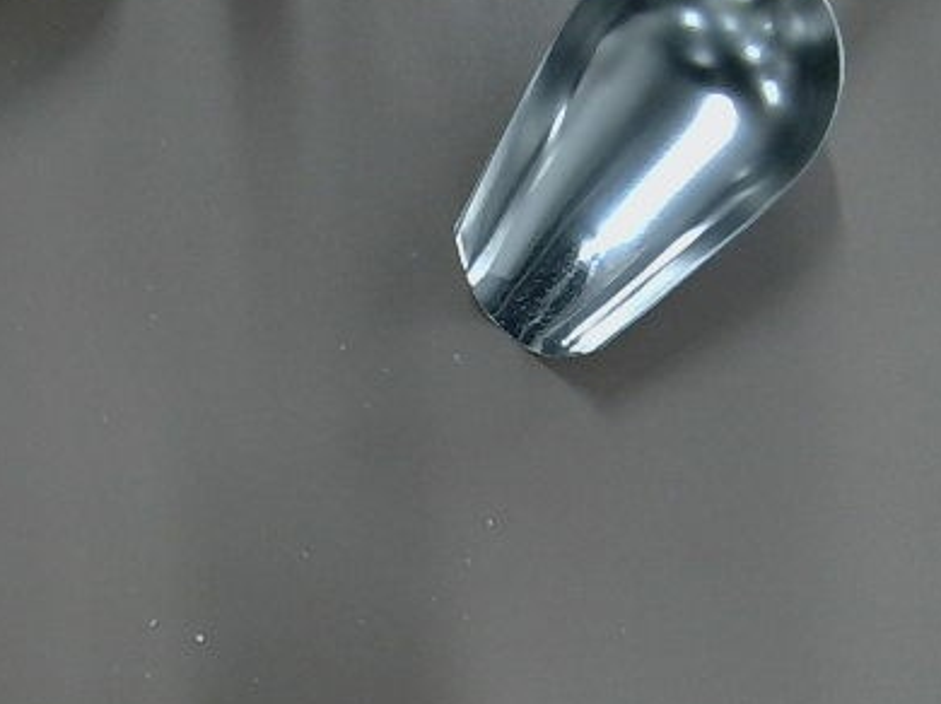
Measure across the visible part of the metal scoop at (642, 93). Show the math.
Physical span ≈ 9.5 cm
Endpoints: (568, 19), (759, 210)
Span in the image = √((759 - 568)² + (210 - 19)²) = 270 px
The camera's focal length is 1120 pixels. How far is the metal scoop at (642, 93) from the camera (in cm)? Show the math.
Depth = focal length × physical span / span in the image = 1120 × 9.5 / 270 = 39.4 cm
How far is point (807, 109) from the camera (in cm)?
37.5
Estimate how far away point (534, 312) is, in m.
0.407
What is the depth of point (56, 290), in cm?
45.0
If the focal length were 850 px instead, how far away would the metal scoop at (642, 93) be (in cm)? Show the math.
Depth = focal length × physical span / span in the image = 850 × 9.5 / 270 = 29.9 cm
